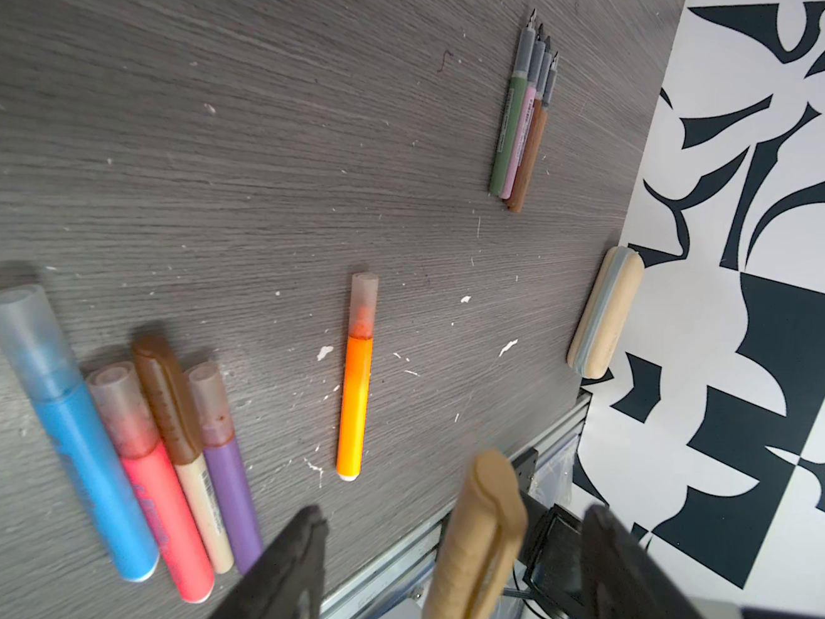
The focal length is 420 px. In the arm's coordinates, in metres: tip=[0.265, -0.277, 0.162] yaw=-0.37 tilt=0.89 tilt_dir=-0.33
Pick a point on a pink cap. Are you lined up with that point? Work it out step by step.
Pink cap: at (114, 385)
Spot straight below the gripper: (171, 319)
Gap right in the picture: about -0.027 m
Gap up in the picture: about -0.011 m
Picture right, in the arm's axes = (cos(yaw), sin(yaw)) = (cos(-0.37), sin(-0.37)) = (0.932, -0.362)
Picture up, in the arm's axes = (-sin(yaw), cos(yaw)) = (0.362, 0.932)
Move = gap right * picture right + gap up * picture up = -0.027 * (0.932, -0.362) + (-0.011) * (0.362, 0.932) = (-0.029, 0.000) m
Target = tip + move = (0.265, -0.277) + (-0.029, 0.000) = (0.236, -0.277) m
Length of the move = sqrt((-0.029)^2 + 0.000^2) = 0.029 m
Lined up (within 0.02 m)? 0.029 >= 0.02, so no
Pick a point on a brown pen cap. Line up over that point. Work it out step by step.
Brown pen cap: at (164, 383)
Spot straight below the gripper: (171, 319)
Gap right in the picture: about -0.012 m
Gap up in the picture: about -0.017 m
Picture right, in the arm's axes = (cos(yaw), sin(yaw)) = (cos(-0.37), sin(-0.37)) = (0.932, -0.362)
Picture up, in the arm's axes = (-sin(yaw), cos(yaw)) = (0.362, 0.932)
Move = gap right * picture right + gap up * picture up = -0.012 * (0.932, -0.362) + (-0.017) * (0.362, 0.932) = (-0.017, -0.011) m
Target = tip + move = (0.265, -0.277) + (-0.017, -0.011) = (0.248, -0.288) m
Length of the move = sqrt((-0.017)^2 + (-0.011)^2) = 0.02025 m
Already lined up (within 0.02 m)? 0.02025 >= 0.02, so no
